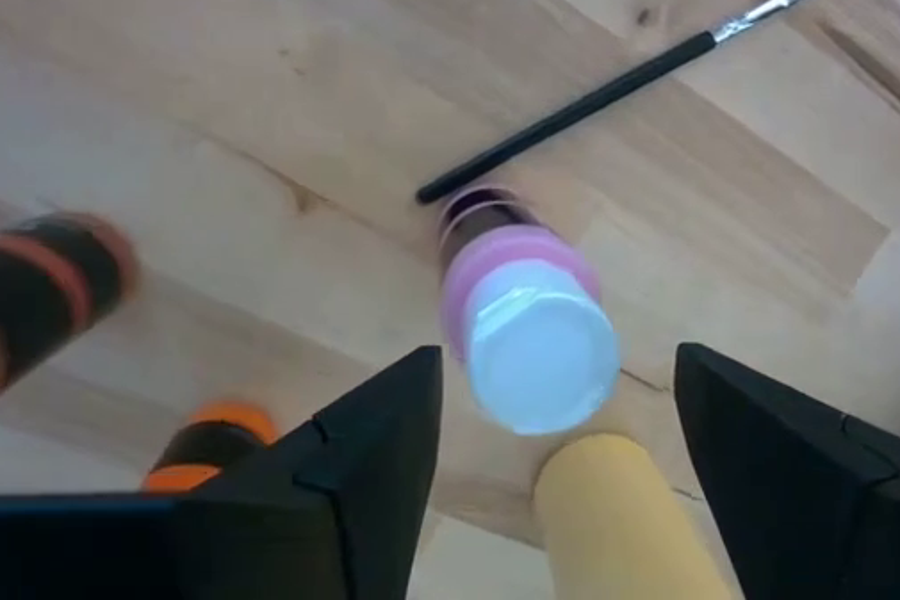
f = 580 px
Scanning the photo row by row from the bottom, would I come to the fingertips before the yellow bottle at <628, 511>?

No.

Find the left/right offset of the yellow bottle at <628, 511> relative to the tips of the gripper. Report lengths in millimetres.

25 millimetres right.

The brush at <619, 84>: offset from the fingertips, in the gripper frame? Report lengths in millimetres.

21 millimetres right; 48 millimetres up; 96 millimetres forward.

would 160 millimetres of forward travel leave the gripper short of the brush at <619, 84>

No.

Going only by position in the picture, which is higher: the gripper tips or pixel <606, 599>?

The gripper tips.

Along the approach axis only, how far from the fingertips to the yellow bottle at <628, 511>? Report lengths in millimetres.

52 millimetres.

